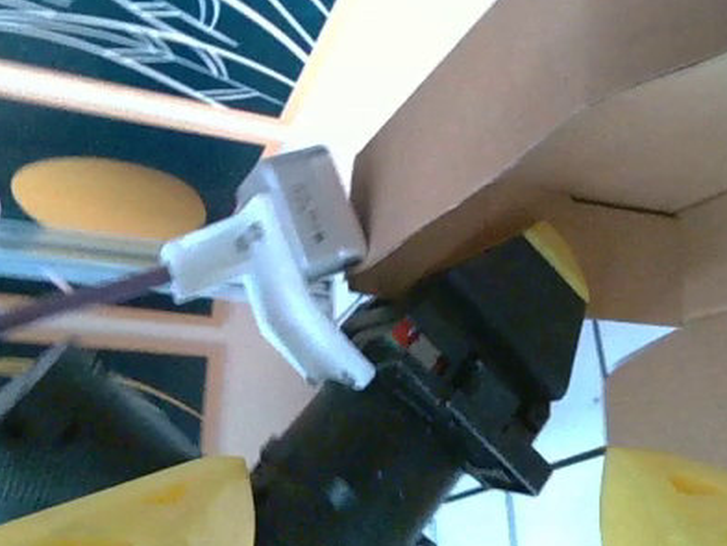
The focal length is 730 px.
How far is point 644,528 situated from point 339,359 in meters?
0.160

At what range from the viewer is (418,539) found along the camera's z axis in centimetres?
23.7

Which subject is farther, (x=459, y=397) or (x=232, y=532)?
(x=459, y=397)

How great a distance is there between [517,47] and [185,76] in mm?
434

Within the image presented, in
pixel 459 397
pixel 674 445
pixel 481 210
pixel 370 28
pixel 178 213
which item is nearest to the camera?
pixel 481 210

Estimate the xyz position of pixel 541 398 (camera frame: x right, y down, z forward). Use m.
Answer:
(0.059, 0.042, 0.244)

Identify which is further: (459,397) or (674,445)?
(674,445)

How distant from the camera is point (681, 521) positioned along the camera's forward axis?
7.0 centimetres

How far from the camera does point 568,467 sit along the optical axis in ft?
1.219

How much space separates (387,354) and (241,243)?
0.188 feet

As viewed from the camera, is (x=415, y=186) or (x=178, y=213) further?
(x=178, y=213)

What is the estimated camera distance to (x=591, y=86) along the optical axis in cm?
13.8

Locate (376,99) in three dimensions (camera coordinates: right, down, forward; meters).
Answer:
(0.011, -0.140, 0.579)

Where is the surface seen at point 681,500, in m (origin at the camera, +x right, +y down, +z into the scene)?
(0.033, 0.023, 0.074)

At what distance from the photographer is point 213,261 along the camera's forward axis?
0.238m

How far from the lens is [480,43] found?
181 millimetres

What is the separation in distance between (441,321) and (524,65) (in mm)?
96

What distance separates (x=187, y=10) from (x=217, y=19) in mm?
20

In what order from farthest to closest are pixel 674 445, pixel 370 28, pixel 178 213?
pixel 178 213, pixel 370 28, pixel 674 445

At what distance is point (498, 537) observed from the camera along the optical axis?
426mm

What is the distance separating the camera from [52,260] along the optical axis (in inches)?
30.36

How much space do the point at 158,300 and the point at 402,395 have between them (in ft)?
2.060

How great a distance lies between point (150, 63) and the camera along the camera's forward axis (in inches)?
21.19
